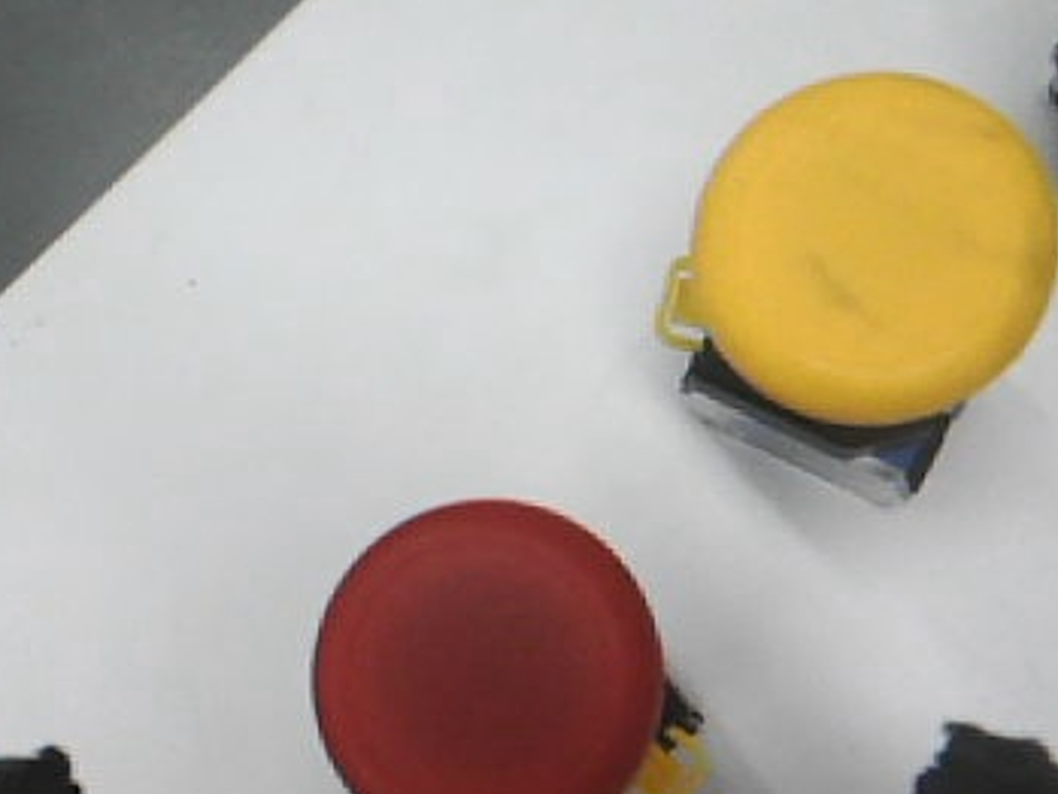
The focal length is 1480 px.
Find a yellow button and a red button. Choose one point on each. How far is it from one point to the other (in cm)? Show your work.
Yellow button: pixel (871, 280), depth ≈ 15.8 cm
Red button: pixel (486, 647), depth ≈ 15.9 cm
Offset in the image plane ≈ 5.6 cm
Depth offset = 15.9 − 15.8 = 0.1 cm
Total distance = √(offset in the image plane² + depth offset²) = √(5.6² + 0.1²) = 5.6 cm
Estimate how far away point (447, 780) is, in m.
0.157
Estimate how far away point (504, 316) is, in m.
0.242
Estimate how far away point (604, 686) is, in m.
0.157
